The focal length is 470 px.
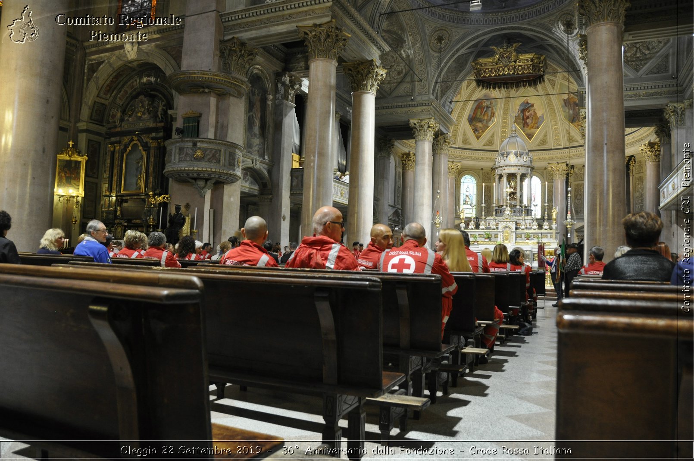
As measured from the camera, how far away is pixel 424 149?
66.2 feet

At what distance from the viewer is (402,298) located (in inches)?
128

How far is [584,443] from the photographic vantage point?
117cm

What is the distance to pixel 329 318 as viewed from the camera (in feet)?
7.30

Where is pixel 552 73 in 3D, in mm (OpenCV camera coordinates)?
(9823, -7488, 22641)

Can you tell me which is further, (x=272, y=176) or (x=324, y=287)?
(x=272, y=176)

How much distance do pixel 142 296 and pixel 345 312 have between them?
1.27m

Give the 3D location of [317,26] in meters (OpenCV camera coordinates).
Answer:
(-0.77, -5.36, 12.45)

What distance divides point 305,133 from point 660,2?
893cm

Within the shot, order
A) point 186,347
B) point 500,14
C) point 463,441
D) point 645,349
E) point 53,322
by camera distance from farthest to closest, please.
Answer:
point 500,14
point 463,441
point 53,322
point 186,347
point 645,349

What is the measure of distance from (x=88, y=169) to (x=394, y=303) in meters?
17.9

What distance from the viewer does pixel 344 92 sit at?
822 inches

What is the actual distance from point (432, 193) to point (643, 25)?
1205cm

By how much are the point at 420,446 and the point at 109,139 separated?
18680 millimetres

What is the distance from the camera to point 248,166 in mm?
15281

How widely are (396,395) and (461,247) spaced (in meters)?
2.48

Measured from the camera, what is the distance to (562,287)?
14906mm

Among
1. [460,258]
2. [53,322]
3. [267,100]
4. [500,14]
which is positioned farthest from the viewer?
[500,14]

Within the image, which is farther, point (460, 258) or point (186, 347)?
point (460, 258)

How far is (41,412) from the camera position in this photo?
166cm

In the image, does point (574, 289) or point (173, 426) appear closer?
point (173, 426)

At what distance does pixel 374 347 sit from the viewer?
89.8 inches

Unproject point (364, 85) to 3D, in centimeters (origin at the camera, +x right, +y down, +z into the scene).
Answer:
(54, -452, 1480)
